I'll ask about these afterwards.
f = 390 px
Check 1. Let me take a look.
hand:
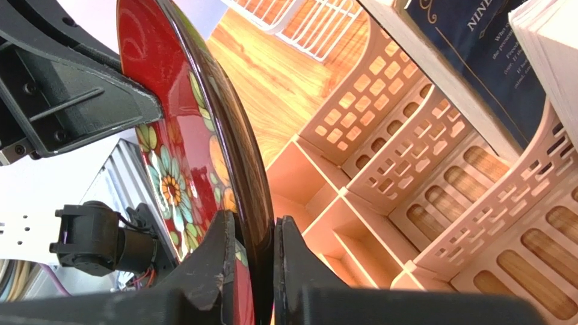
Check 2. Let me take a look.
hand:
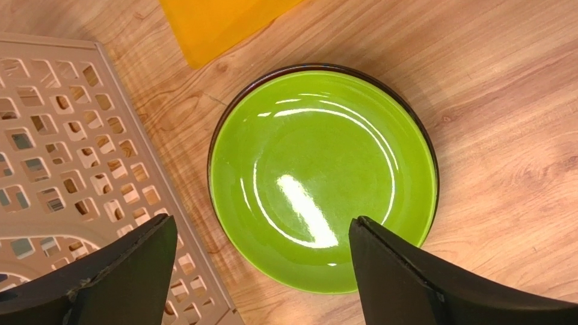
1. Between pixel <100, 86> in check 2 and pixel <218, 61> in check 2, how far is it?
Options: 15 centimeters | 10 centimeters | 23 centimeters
10 centimeters
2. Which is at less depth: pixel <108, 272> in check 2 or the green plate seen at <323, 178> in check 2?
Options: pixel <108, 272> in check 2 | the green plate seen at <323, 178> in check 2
pixel <108, 272> in check 2
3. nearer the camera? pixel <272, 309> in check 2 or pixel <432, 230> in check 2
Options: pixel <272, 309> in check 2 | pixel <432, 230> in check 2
pixel <432, 230> in check 2
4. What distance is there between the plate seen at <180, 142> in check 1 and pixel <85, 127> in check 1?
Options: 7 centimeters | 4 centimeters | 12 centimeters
7 centimeters
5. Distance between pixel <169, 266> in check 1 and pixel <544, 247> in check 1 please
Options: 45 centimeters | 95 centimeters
45 centimeters
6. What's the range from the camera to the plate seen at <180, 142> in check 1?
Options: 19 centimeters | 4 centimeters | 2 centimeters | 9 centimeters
19 centimeters
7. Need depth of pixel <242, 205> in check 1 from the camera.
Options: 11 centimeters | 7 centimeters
11 centimeters
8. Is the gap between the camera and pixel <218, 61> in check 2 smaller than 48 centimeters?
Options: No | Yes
Yes
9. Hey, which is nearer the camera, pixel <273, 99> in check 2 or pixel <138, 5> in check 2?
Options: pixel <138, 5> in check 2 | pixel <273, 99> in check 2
pixel <273, 99> in check 2
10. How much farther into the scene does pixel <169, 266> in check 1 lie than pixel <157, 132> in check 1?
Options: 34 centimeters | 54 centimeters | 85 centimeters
34 centimeters
